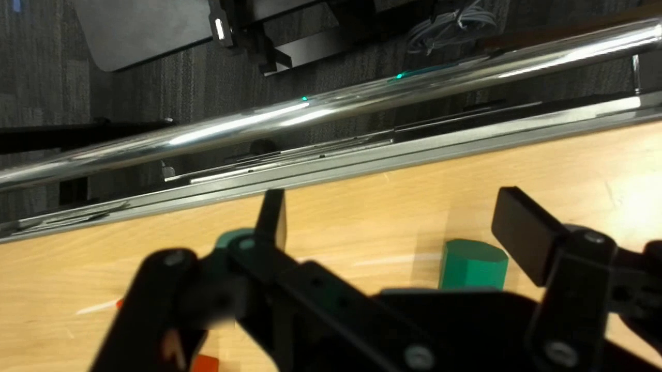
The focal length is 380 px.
- the point at (615, 147) depth (from camera): 24 cm
- the hexagonal block near (474, 266) depth (from camera): 23 cm
- the point at (605, 225) depth (from camera): 24 cm
- the point at (322, 230) depth (from camera): 28 cm
- the point at (506, 63) depth (from camera): 24 cm
- the point at (448, 267) depth (from camera): 25 cm
- straight-line distance the point at (605, 225) to the hexagonal block near (474, 266): 9 cm
- distance between the point at (322, 230) and the point at (544, 130): 16 cm
